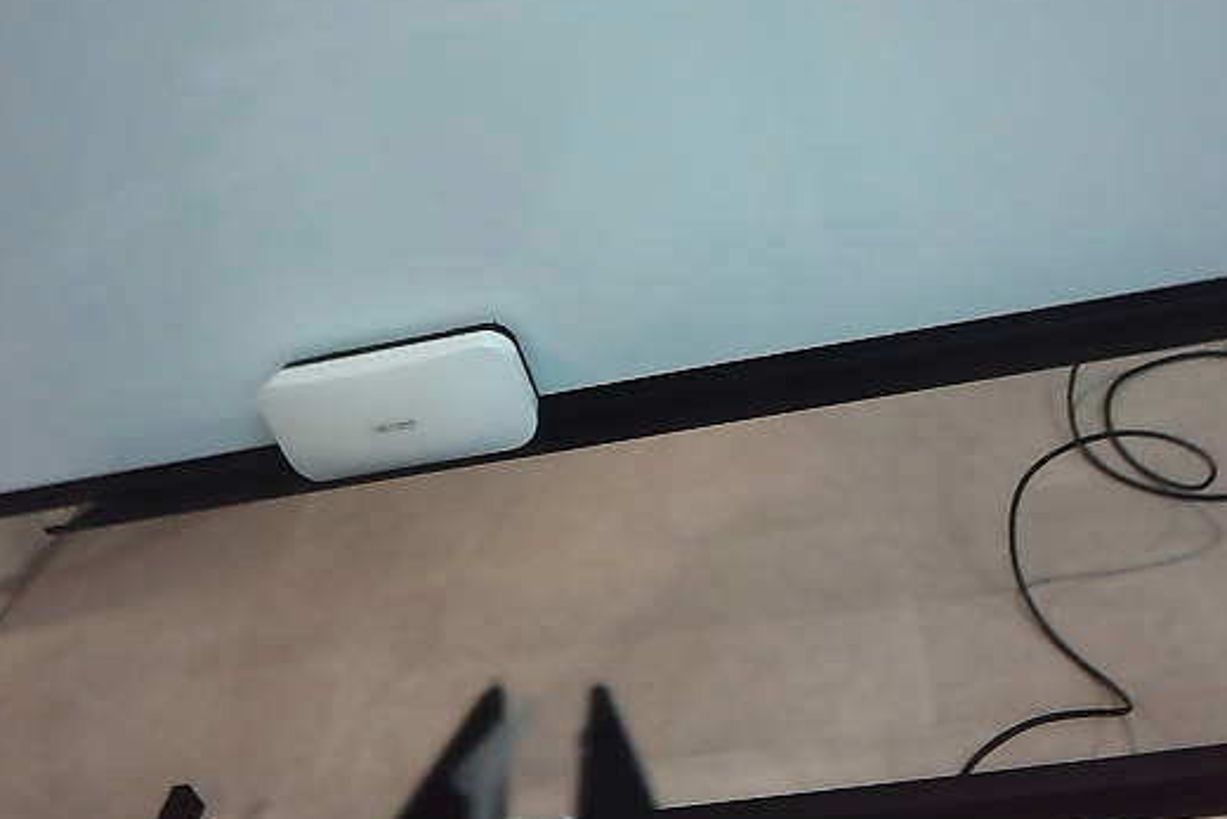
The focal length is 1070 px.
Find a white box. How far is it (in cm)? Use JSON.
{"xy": [402, 400], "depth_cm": 50.3}
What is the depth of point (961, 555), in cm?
125.5
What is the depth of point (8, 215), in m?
0.501
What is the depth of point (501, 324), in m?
0.509
